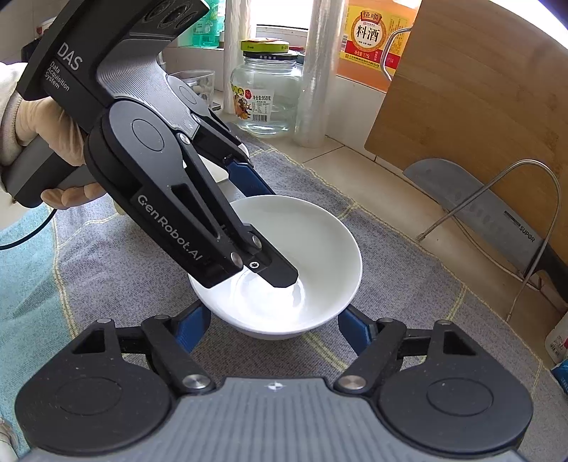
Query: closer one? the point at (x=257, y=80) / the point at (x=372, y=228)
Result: The point at (x=372, y=228)
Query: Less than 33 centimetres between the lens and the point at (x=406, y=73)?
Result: Yes
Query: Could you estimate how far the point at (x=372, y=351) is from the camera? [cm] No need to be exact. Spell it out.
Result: Seven centimetres
